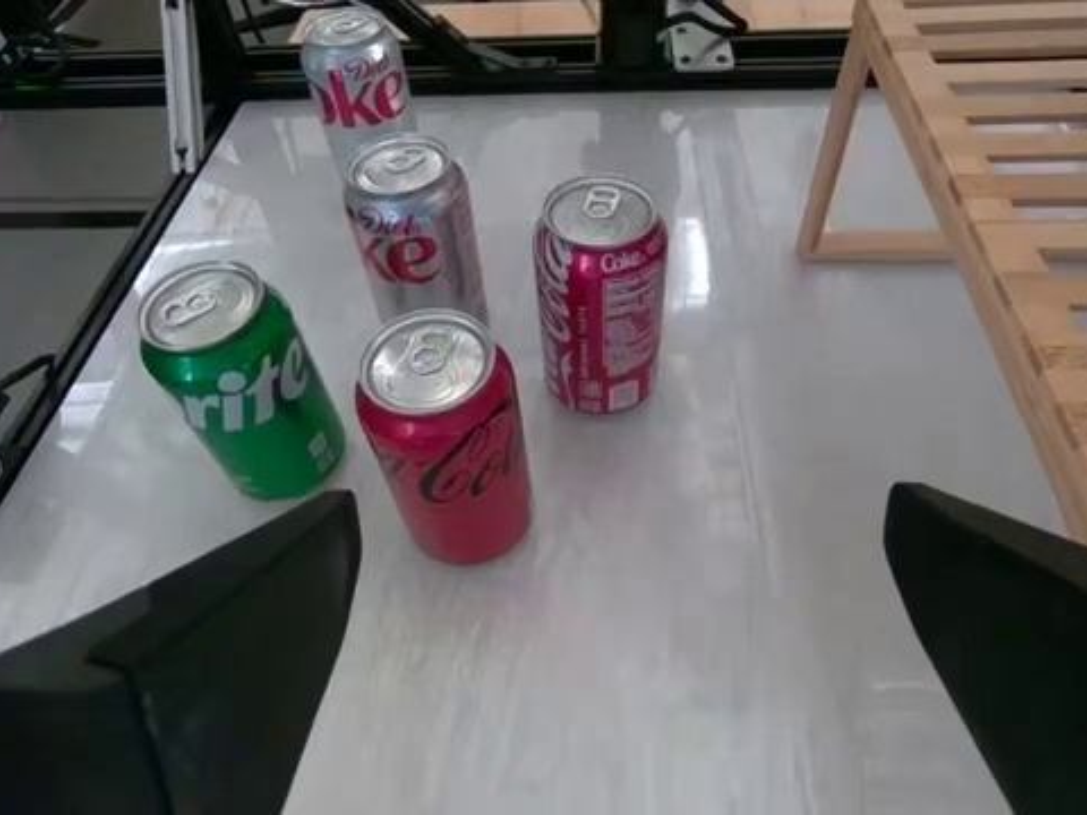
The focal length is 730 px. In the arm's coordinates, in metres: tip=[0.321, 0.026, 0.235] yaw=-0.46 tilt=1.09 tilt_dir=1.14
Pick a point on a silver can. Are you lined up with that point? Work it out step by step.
Silver can: at (406, 189)
Spot straight below the gripper: below the picture
Error right in the picture ≈ -0.091 m
Error up in the picture ≈ 0.264 m
Picture right, in the arm's axes = (cos(yaw), sin(yaw)) = (cos(-0.46), sin(-0.46)) = (0.896, -0.444)
Picture up, in the arm's axes = (-sin(yaw), cos(yaw)) = (0.444, 0.896)
Move = error right × picture right + error up × picture up = -0.091 × (0.896, -0.444) + 0.264 × (0.444, 0.896) = (0.036, 0.277) m
Goal = tip + move = (0.321, 0.026) + (0.036, 0.277) = (0.357, 0.303) m
Distance to move = √(0.036² + 0.277²) = 0.279 m
Lined up (within 0.02 m)? 0.279 ≥ 0.02, so no
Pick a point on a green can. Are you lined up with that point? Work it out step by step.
Green can: at (225, 352)
Spot straight below the gripper: below the picture
Error right in the picture ≈ -0.157 m
Error up in the picture ≈ 0.163 m
Picture right, in the arm's axes = (cos(yaw), sin(yaw)) = (cos(-0.46), sin(-0.46)) = (0.896, -0.444)
Picture up, in the arm's axes = (-sin(yaw), cos(yaw)) = (0.444, 0.896)
Move = error right × picture right + error up × picture up = -0.157 × (0.896, -0.444) + 0.163 × (0.444, 0.896) = (-0.068, 0.216) m
Goal = tip + move = (0.321, 0.026) + (-0.068, 0.216) = (0.253, 0.242) m
Distance to move = √((-0.068)² + 0.216²) = 0.226 m
Lined up (within 0.02 m)? 0.226 ≥ 0.02, so no
